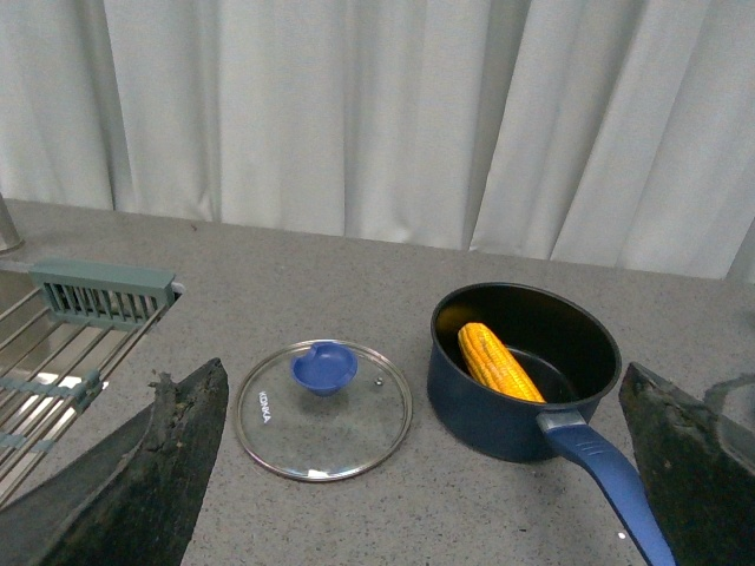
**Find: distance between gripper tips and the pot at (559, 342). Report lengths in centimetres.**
about 43.0 cm

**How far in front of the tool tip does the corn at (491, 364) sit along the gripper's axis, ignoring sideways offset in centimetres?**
about 26.1 cm

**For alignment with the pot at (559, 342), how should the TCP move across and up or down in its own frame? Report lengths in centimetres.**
right 18.1 cm, then down 22.5 cm

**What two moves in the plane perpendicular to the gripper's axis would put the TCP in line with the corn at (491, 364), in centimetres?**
right 9.5 cm, then down 20.8 cm

